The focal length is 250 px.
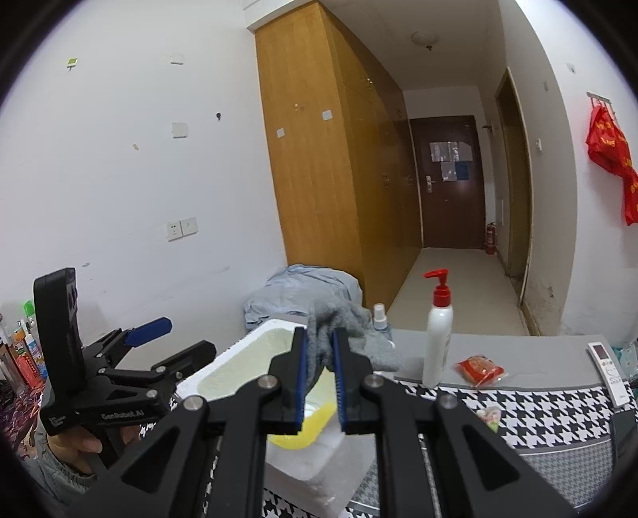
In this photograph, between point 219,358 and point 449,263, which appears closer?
point 219,358

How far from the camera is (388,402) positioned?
6.7 centimetres

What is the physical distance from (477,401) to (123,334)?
0.478 metres

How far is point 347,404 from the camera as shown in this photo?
72 mm

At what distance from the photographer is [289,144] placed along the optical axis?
4.714 ft

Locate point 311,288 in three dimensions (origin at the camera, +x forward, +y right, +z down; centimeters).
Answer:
(142.9, -4.5, 10.2)

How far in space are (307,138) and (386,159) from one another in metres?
0.872

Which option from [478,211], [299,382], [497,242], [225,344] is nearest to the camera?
[299,382]

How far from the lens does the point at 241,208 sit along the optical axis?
1.389 m

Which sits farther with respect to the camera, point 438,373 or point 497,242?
point 497,242

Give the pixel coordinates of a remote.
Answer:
(608, 365)

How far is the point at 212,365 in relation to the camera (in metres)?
0.246

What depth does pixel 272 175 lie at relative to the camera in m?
1.588

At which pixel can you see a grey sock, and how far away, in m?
(339,323), 0.121 m

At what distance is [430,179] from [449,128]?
0.891 meters

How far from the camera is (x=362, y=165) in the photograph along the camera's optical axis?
144.3 centimetres

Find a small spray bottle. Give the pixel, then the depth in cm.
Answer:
(380,317), 39.6 cm

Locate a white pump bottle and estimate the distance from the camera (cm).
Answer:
[437,339], 31.5 cm

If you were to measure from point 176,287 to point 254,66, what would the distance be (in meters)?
1.614

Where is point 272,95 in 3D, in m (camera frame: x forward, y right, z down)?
(1.347, -0.326, -1.212)

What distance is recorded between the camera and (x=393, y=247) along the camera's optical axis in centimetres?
210.8

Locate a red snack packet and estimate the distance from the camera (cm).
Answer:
(479, 369), 32.5 cm
